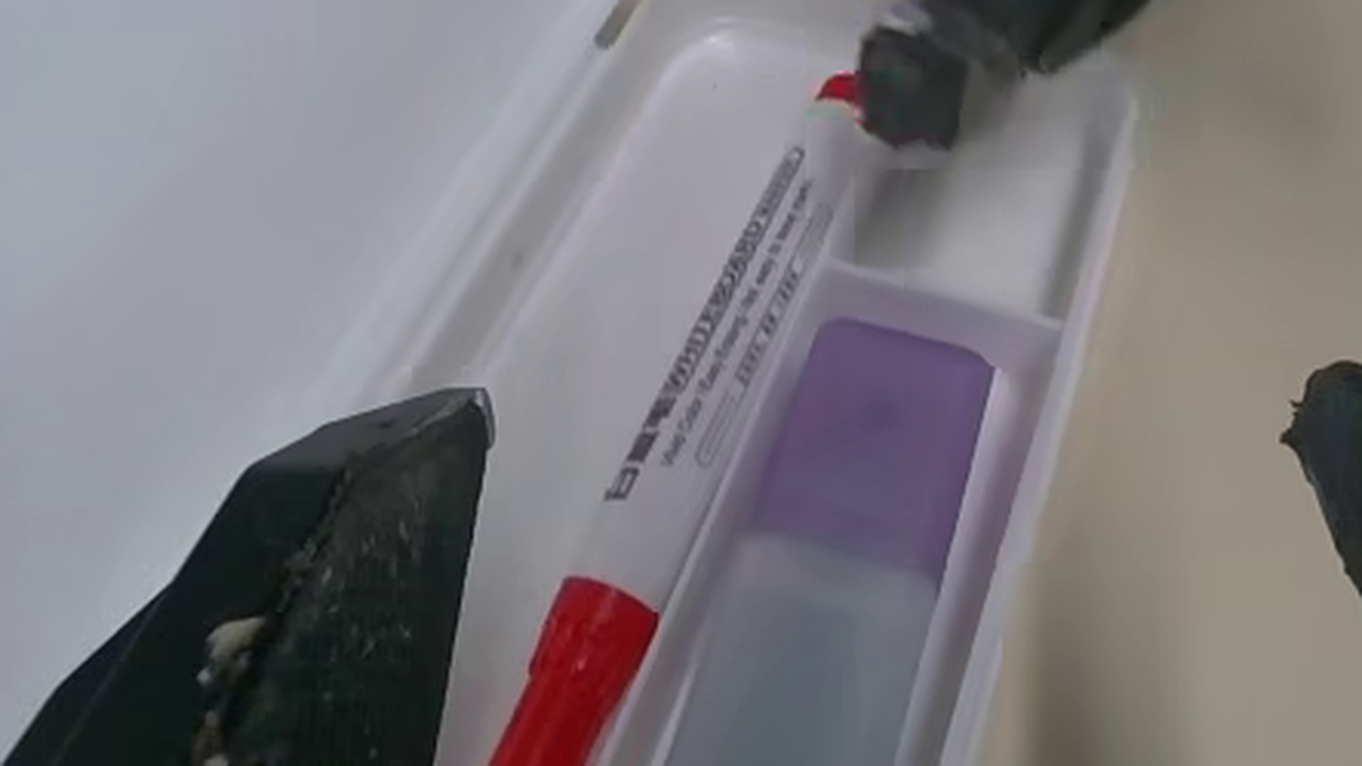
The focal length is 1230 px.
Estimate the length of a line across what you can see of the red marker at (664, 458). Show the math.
Physical size ≈ 1.3 cm
Edges: (632, 443), (715, 483)
Size in pixels = sqrt((715 - 632)^2 + (483 - 443)^2) = 92 px
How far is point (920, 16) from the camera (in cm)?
16.4
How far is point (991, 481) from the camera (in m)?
0.171
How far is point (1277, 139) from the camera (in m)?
0.210
